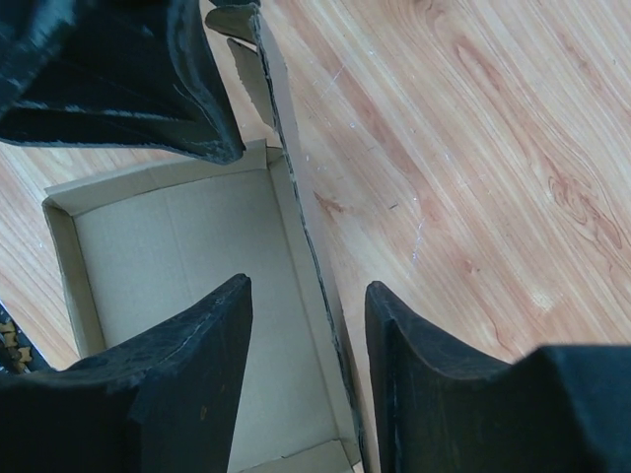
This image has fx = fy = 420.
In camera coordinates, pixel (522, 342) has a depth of 311 millimeters.
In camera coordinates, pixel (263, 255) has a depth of 285 millimeters.
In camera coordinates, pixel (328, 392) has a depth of 288 millimeters.
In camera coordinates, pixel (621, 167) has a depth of 332 millimeters.
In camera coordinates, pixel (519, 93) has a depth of 321 millimeters.
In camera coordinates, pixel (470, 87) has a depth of 315 millimeters.
